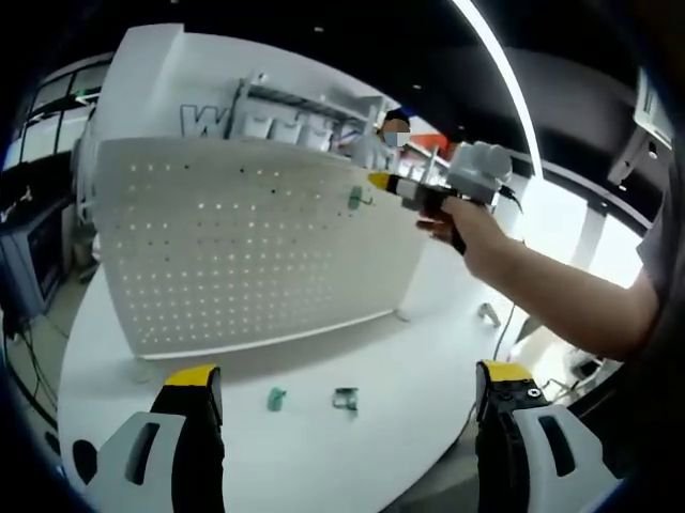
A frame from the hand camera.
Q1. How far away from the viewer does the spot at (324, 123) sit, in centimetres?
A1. approx. 262.4 centimetres

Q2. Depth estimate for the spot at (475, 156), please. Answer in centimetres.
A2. approx. 20.7 centimetres

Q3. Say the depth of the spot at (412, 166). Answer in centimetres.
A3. approx. 338.4 centimetres

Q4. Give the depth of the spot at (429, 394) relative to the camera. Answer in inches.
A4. approx. 15.7 inches

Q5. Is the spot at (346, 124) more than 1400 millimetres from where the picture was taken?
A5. yes

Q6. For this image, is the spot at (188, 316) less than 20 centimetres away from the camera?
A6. no

